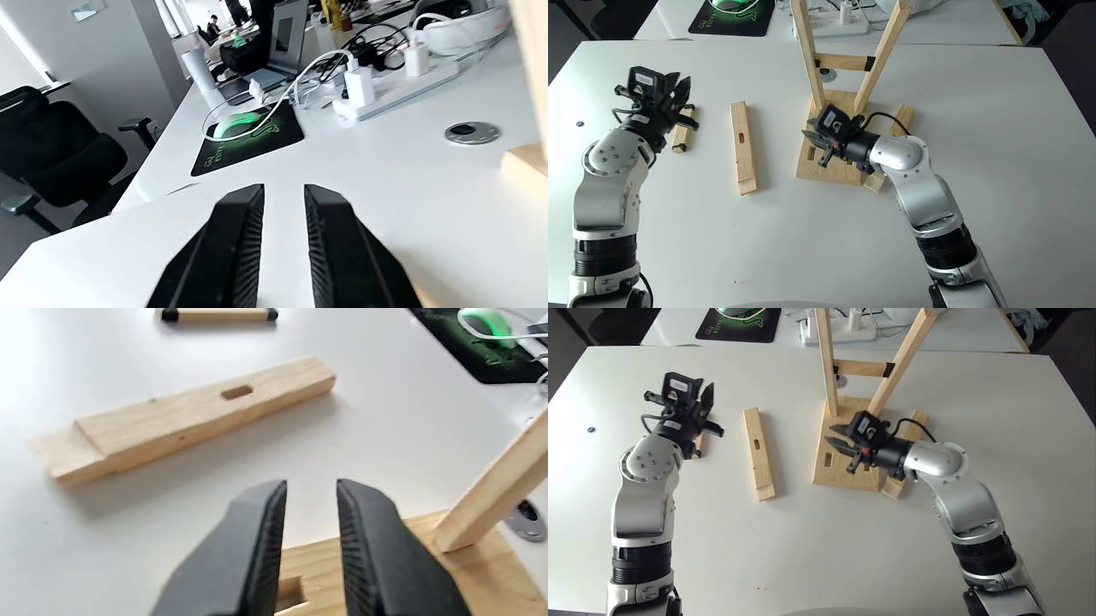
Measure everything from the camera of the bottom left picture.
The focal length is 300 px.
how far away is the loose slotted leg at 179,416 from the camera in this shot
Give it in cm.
Close to 21.2 centimetres.

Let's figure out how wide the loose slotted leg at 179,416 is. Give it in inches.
Approximately 1.6 inches.

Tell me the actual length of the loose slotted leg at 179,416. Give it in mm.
I'd put the loose slotted leg at 179,416 at 242 millimetres.

